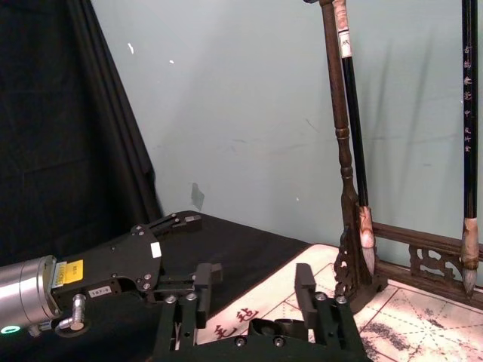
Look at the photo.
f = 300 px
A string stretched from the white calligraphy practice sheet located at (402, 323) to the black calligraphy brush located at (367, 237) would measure 10.5 centimeters.
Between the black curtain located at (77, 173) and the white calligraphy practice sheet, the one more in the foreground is the white calligraphy practice sheet.
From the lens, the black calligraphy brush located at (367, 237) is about 28.9 centimeters away.
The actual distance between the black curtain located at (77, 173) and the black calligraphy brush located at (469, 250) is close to 87.6 centimeters.
